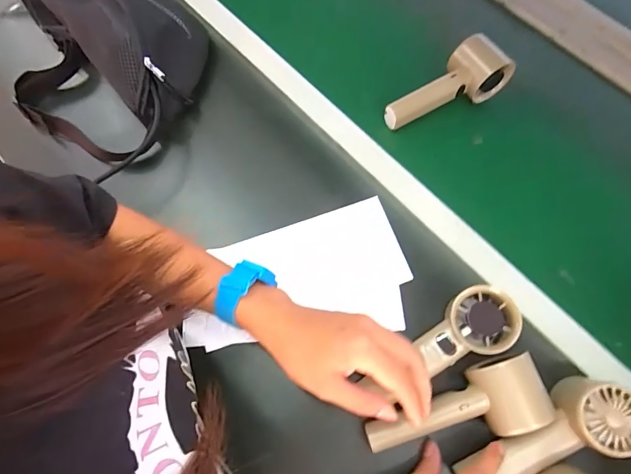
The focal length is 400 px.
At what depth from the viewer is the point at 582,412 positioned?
328mm

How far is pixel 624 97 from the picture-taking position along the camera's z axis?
520mm

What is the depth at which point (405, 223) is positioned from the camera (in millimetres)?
431

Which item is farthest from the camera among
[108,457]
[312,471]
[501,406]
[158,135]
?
[158,135]

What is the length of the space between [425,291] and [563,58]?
1.307 feet

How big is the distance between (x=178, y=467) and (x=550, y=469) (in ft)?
1.002

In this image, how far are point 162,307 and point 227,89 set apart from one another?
0.318 metres

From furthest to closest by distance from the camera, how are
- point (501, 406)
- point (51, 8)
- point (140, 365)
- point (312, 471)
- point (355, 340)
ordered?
point (51, 8) → point (312, 471) → point (501, 406) → point (355, 340) → point (140, 365)

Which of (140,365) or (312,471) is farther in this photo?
(312,471)

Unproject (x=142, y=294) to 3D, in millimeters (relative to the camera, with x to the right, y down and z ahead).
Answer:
(-106, 35, 245)

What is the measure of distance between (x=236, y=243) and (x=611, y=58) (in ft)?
1.738

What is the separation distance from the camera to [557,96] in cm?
56.7

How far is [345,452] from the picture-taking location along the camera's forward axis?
1.239 ft

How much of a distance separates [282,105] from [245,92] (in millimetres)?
47

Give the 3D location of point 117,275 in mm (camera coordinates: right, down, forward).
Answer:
(-115, 23, 234)

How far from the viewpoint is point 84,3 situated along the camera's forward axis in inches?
17.30

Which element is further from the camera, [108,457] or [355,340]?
[355,340]

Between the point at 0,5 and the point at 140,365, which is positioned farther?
the point at 0,5

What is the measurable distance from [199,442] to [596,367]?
0.376 m

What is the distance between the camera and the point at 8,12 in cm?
55.9

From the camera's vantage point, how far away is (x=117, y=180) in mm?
458

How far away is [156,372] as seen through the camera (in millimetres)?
240

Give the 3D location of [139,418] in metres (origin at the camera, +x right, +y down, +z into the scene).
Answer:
(-0.098, 0.101, 0.223)
